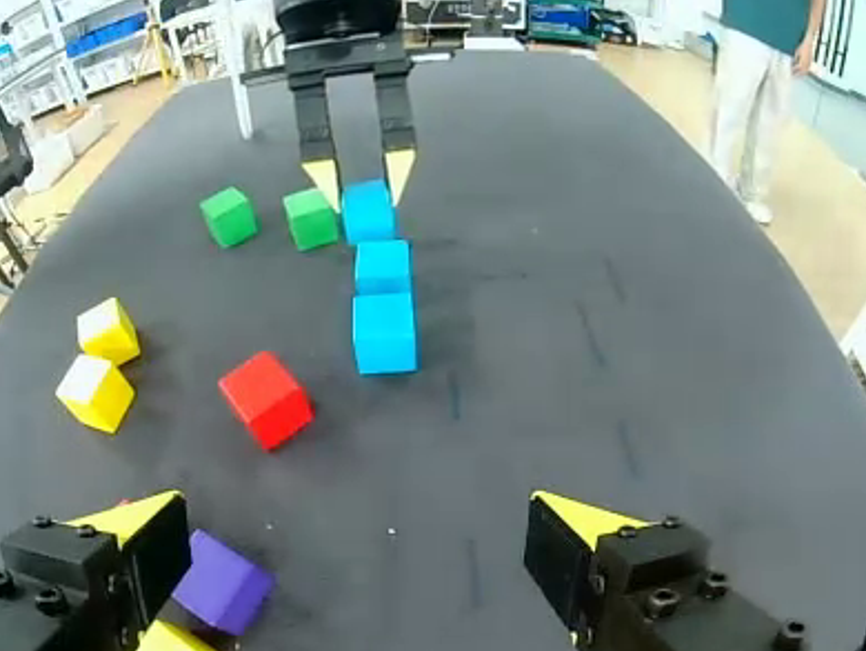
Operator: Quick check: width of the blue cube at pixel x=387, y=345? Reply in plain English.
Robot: To grasp the blue cube at pixel x=387, y=345, the gripper must open about 29 millimeters.
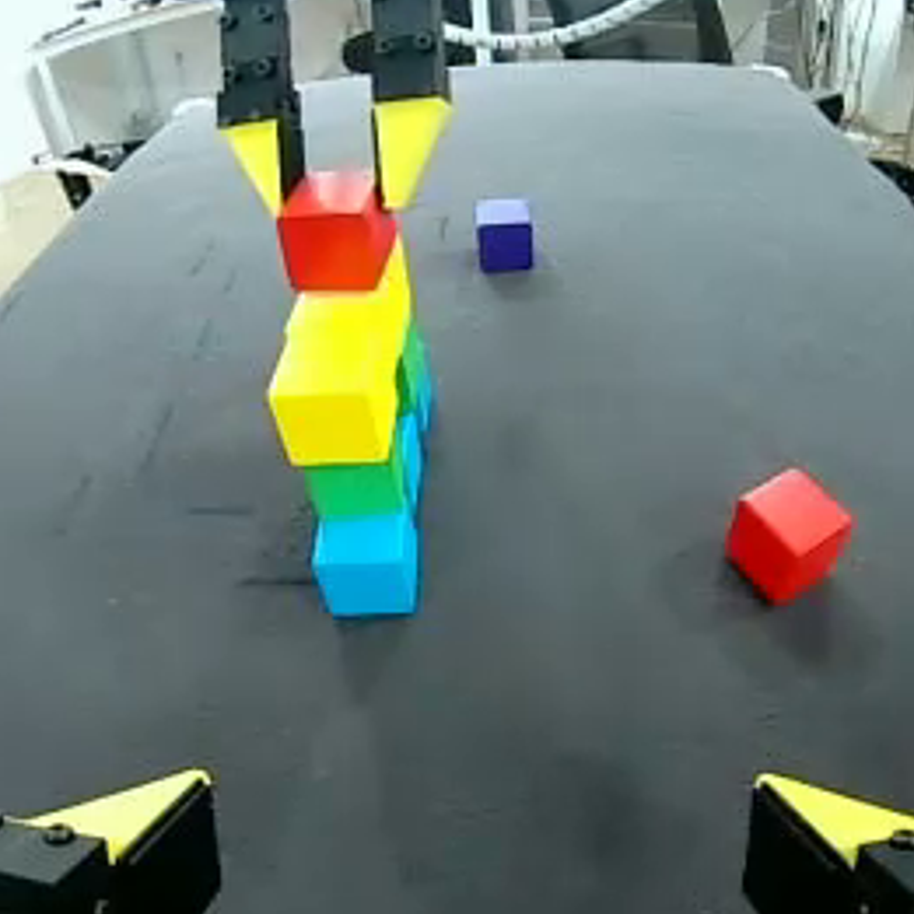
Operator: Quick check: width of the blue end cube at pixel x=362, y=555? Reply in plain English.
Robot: To grasp the blue end cube at pixel x=362, y=555, the gripper must open about 35 millimeters.
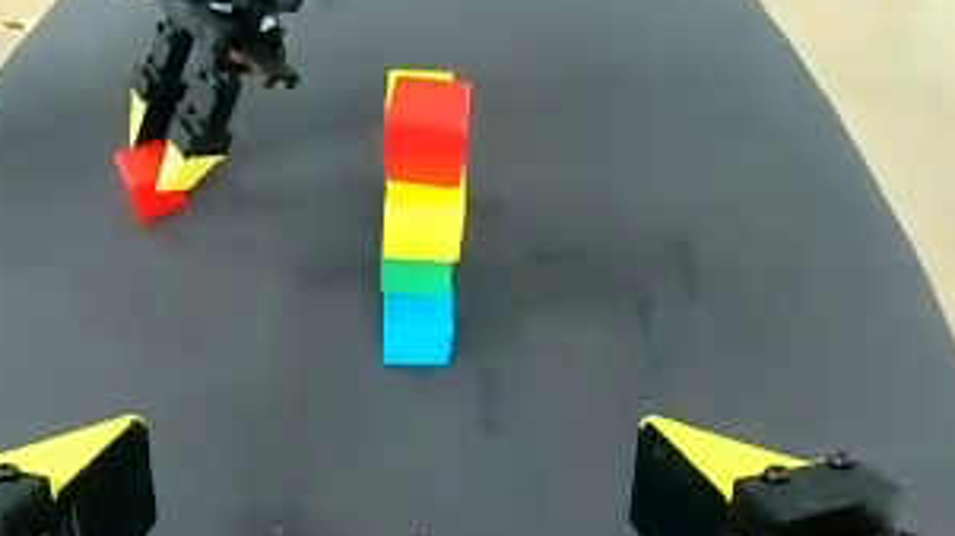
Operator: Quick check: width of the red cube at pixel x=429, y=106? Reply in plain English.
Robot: To grasp the red cube at pixel x=429, y=106, the gripper must open about 30 millimeters.
